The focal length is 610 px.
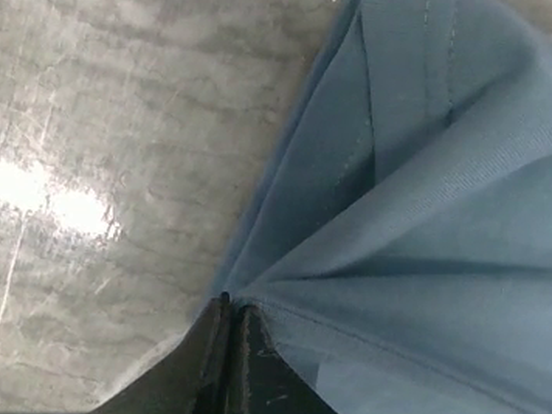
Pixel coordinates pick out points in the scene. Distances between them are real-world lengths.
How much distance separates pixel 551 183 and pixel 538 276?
2.8cm

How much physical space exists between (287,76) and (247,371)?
0.295 feet

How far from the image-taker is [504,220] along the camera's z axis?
0.17 meters

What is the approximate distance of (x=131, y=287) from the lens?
6.85 inches

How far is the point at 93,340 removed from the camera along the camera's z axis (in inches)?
7.00

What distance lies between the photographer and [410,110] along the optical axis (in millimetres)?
164

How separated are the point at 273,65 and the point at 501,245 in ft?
0.27

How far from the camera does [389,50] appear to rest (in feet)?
0.53

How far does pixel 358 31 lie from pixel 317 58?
0.041 feet

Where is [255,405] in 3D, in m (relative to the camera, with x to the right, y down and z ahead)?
(-0.003, 0.027, 0.081)

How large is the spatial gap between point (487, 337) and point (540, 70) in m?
0.08

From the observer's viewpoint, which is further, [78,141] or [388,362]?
[388,362]

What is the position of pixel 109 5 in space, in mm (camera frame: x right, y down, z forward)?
(-41, -50, 151)

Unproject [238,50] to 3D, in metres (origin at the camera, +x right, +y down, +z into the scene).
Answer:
(-0.010, -0.040, 0.158)

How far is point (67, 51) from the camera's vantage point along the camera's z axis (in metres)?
0.15

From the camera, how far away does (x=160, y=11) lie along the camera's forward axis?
0.503 ft

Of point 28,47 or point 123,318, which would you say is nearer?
point 28,47

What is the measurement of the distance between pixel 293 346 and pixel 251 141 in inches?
2.32

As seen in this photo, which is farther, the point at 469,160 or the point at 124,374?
the point at 124,374

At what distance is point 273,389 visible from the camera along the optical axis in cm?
8.9

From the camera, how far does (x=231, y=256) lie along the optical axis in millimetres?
175
